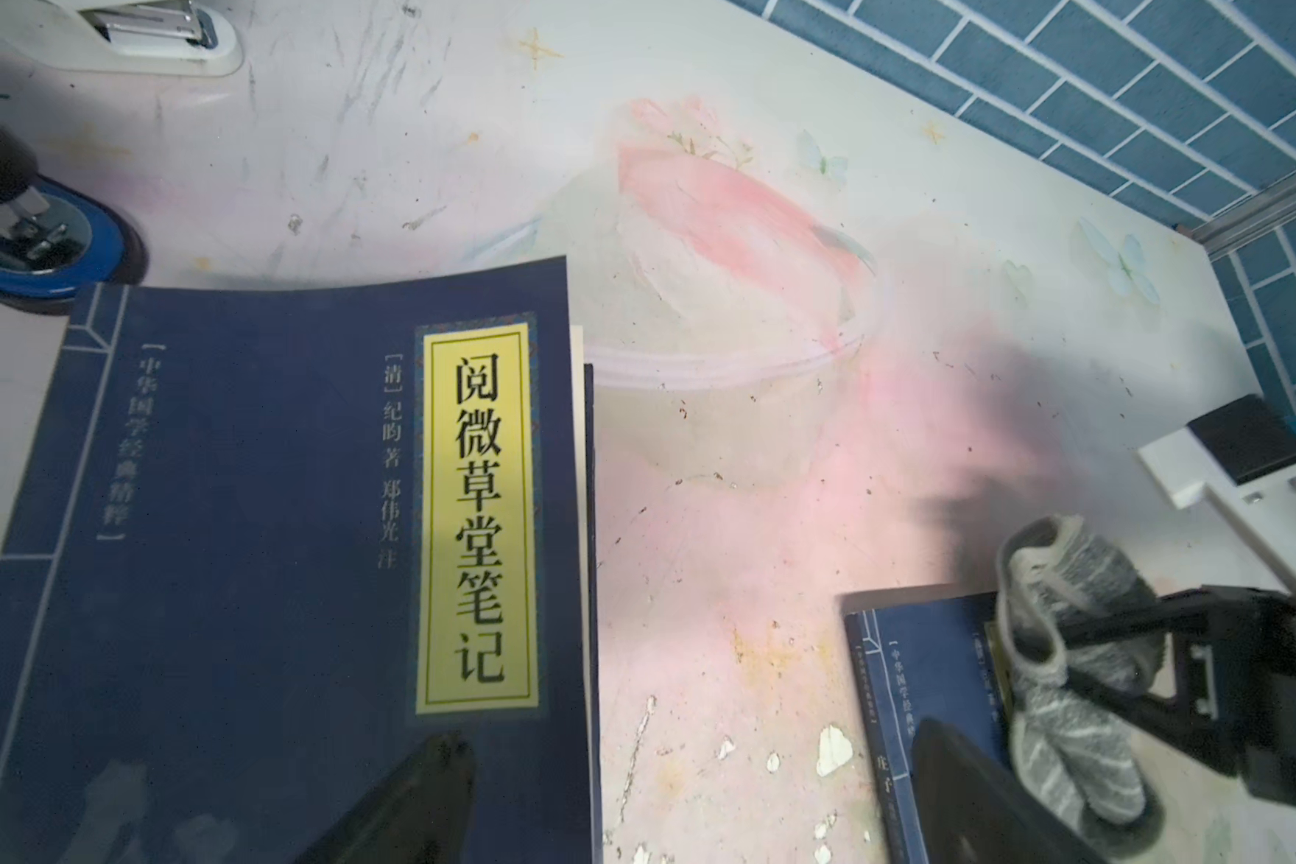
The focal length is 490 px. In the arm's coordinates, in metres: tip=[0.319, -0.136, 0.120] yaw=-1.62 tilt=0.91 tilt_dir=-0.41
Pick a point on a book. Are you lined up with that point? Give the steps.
Book: at (297, 580)
Spot straight below the gripper: (575, 693)
Error right in the picture ≈ -0.082 m
Error up in the picture ≈ 0.030 m
Picture right, in the arm's axes = (cos(yaw), sin(yaw)) = (cos(-1.62), sin(-1.62)) = (-0.049, -0.999)
Picture up, in the arm's axes = (-sin(yaw), cos(yaw)) = (0.999, -0.049)
Move = error right × picture right + error up × picture up = -0.082 × (-0.049, -0.999) + 0.030 × (0.999, -0.049) = (0.034, 0.080) m
Target = tip + move = (0.319, -0.136) + (0.034, 0.080) = (0.353, -0.056) m
Length of the move = √(0.034² + 0.080²) = 0.087 m
Lined up (within 0.02 m)? 0.087 ≥ 0.02, so no
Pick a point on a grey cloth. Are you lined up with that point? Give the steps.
Grey cloth: at (1068, 577)
Spot straight below the gripper: (575, 693)
Error right in the picture ≈ 0.234 m
Error up in the picture ≈ 0.047 m
Picture right, in the arm's axes = (cos(yaw), sin(yaw)) = (cos(-1.62), sin(-1.62)) = (-0.049, -0.999)
Picture up, in the arm's axes = (-sin(yaw), cos(yaw)) = (0.999, -0.049)
Move = error right × picture right + error up × picture up = 0.234 × (-0.049, -0.999) + 0.047 × (0.999, -0.049) = (0.035, -0.236) m
Target = tip + move = (0.319, -0.136) + (0.035, -0.236) = (0.354, -0.372) m
Length of the move = √(0.035² + (-0.236)²) = 0.239 m
Lined up (within 0.02 m)? 0.239 ≥ 0.02, so no
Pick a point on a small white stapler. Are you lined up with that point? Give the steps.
Small white stapler: at (110, 30)
Spot straight below the gripper: (575, 693)
Error right in the picture ≈ -0.187 m
Error up in the picture ≈ 0.211 m
Picture right, in the arm's axes = (cos(yaw), sin(yaw)) = (cos(-1.62), sin(-1.62)) = (-0.049, -0.999)
Picture up, in the arm's axes = (-sin(yaw), cos(yaw)) = (0.999, -0.049)
Move = error right × picture right + error up × picture up = -0.187 × (-0.049, -0.999) + 0.211 × (0.999, -0.049) = (0.220, 0.176) m
Target = tip + move = (0.319, -0.136) + (0.220, 0.176) = (0.539, 0.040) m
Length of the move = √(0.220² + 0.176²) = 0.282 m
Lined up (within 0.02 m)? 0.282 ≥ 0.02, so no
